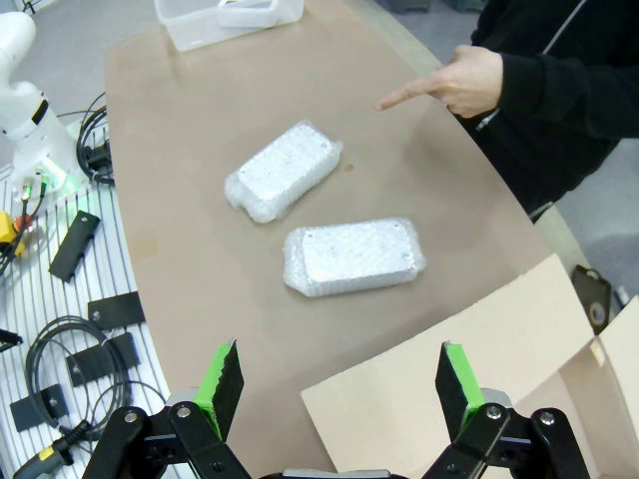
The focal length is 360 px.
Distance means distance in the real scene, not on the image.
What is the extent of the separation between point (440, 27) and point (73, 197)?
8.346 ft

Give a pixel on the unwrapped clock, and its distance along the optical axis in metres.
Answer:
(251,13), 0.634 metres

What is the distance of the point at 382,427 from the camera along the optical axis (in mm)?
304

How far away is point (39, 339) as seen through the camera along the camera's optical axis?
52.5 cm

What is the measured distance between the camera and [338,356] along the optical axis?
0.439m

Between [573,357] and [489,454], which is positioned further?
[573,357]

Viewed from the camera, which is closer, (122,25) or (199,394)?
(199,394)

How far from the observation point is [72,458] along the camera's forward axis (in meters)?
0.450

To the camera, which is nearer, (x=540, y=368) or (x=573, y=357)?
(x=540, y=368)

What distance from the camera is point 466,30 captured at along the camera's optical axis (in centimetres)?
220.3

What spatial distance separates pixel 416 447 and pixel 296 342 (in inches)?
7.94

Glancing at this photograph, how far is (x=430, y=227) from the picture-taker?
0.518 m

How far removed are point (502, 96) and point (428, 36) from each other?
2204 millimetres

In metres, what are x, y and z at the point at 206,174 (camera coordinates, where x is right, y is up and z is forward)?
(-0.178, 0.115, 0.540)

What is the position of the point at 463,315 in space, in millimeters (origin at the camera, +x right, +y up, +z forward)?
(146, -69, 346)

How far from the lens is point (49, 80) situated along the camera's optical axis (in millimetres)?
1844

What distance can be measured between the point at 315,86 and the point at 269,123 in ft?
0.408

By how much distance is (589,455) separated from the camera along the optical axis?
0.380 m
